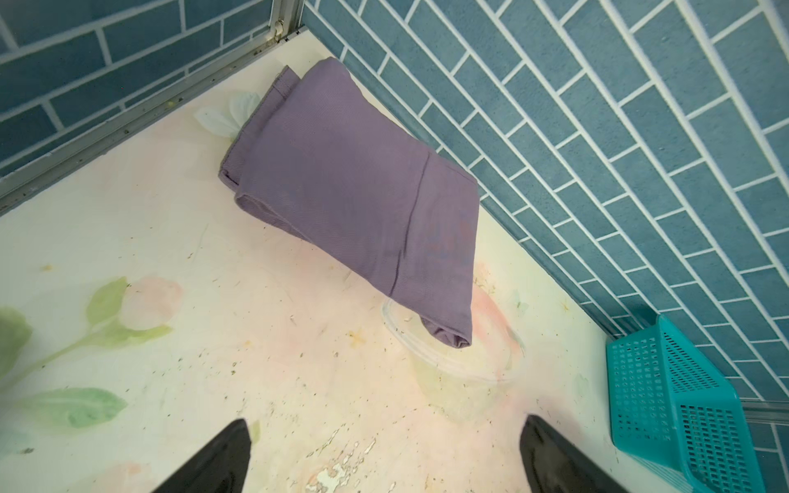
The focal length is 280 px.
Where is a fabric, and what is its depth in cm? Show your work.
Position in the image: (327, 171)
Edge pixels: (255, 111), (473, 257)
Apparent size = √((473 − 255)² + (257 − 111)²) = 262 px
True size ≈ 33.2 cm
Distance from the camera = focal length × true size / apparent size = 280 × 33.2 / 262 = 35.5 cm
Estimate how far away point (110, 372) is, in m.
0.21
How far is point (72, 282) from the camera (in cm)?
21.5
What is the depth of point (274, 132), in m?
0.29
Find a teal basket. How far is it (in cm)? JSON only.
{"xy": [667, 377], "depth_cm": 47.2}
